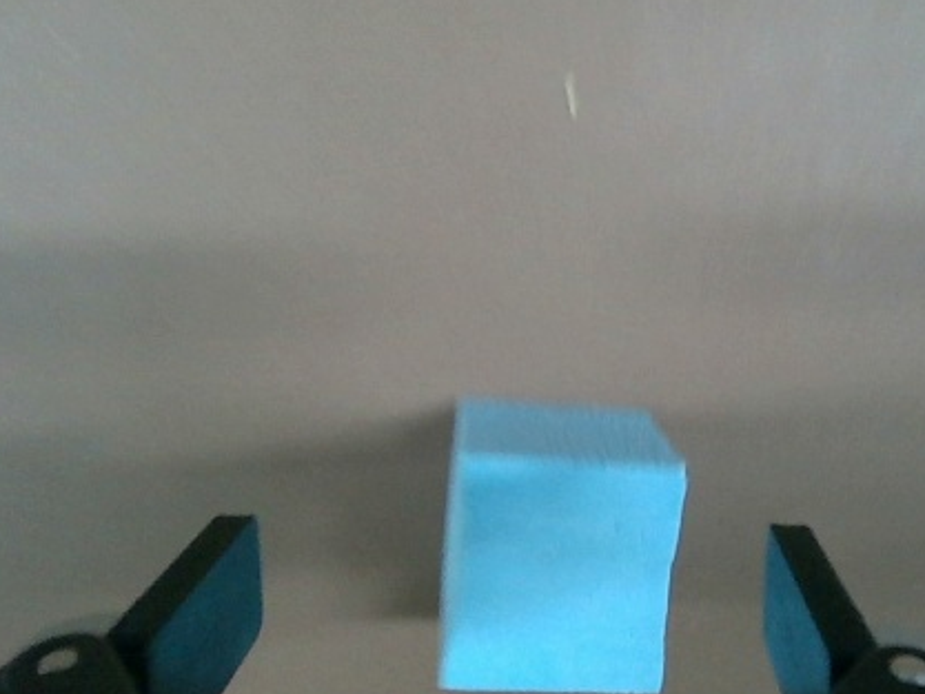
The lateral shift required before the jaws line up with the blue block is one centimetre right.
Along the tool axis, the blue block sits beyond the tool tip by three centimetres.
